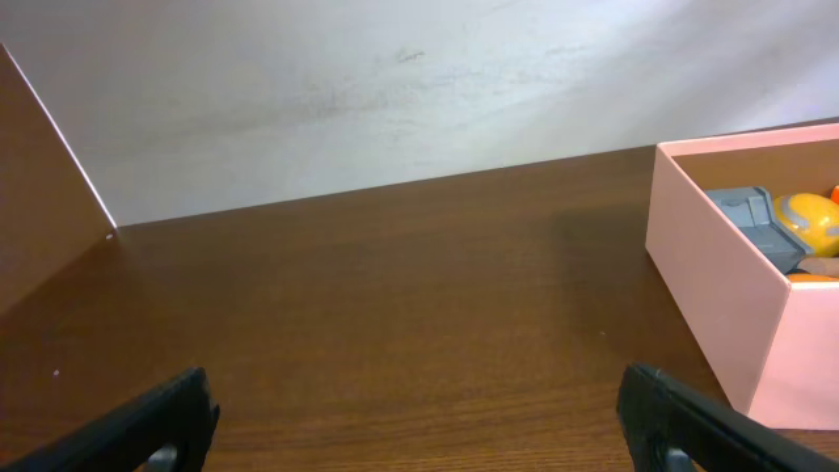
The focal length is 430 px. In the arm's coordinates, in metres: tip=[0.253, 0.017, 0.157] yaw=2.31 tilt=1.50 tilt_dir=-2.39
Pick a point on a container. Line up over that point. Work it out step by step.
Container: at (728, 308)
Going straight down, the gripper lands: below the image
Offset right in the image ≈ 0.167 m
Offset up in the image ≈ 0.133 m
Image right, in the arm's axes = (cos(yaw), sin(yaw)) = (cos(2.31), sin(2.31)) = (-0.674, 0.739)
Image up, in the arm's axes = (-sin(yaw), cos(yaw)) = (-0.739, -0.674)
Move = offset right × image right + offset up × image up = 0.167 × (-0.674, 0.739) + 0.133 × (-0.739, -0.674) = (-0.211, 0.034) m
Target = tip + move = (0.253, 0.017) + (-0.211, 0.034) = (0.042, 0.051) m
Distance to move = √((-0.211)² + 0.034²) = 0.214 m
Lined up before moving (within 0.02 m)? 0.214 ≥ 0.02, so no
